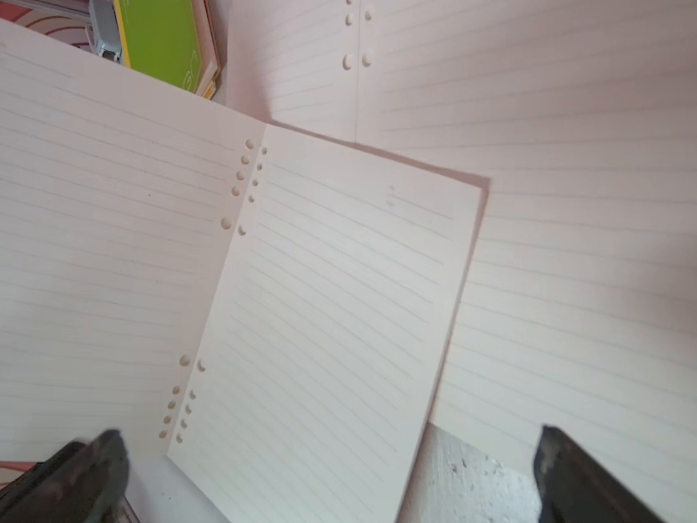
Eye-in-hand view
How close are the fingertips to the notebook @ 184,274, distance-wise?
21.4 cm.
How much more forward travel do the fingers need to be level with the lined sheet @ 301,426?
About 10.6 cm, forward only.
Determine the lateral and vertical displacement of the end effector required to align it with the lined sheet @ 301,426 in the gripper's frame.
The gripper should go 2.2 cm to the left and 12.6 cm down.
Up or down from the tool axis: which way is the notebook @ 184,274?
In the end effector's frame, the vertical direction toward the notebook @ 184,274 is down.
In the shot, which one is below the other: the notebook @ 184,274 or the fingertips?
In the shot, the fingertips are below the notebook @ 184,274.
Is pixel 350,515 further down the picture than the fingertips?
Yes.
